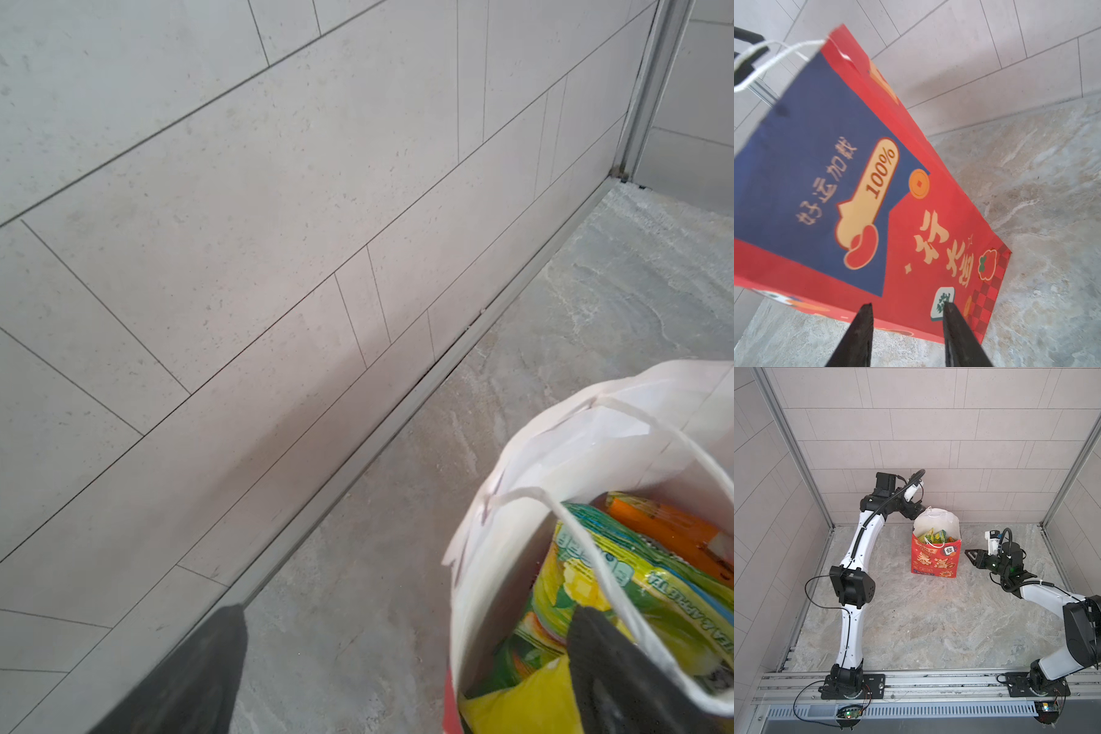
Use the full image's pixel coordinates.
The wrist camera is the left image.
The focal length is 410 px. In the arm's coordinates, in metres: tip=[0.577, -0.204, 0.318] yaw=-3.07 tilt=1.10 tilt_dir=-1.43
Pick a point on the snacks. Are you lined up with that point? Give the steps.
Snacks: at (689, 591)
Spot straight below the gripper: (453, 688)
Offset right in the image: about 0.137 m
Offset up in the image: about 0.032 m
Image right, in the arm's axes = (cos(yaw), sin(yaw)) = (cos(-3.07), sin(-3.07)) = (-0.997, -0.072)
Image up, in the arm's axes = (-sin(yaw), cos(yaw)) = (0.072, -0.997)
Move = offset right * image right + offset up * image up = 0.137 * (-0.997, -0.072) + 0.032 * (0.072, -0.997) = (-0.134, -0.042) m
Goal = tip + move = (0.577, -0.204) + (-0.134, -0.042) = (0.443, -0.246) m
Length of the move = sqrt((-0.134)^2 + (-0.042)^2) = 0.140 m
Lined up (within 0.02 m)? 0.140 >= 0.02, so no
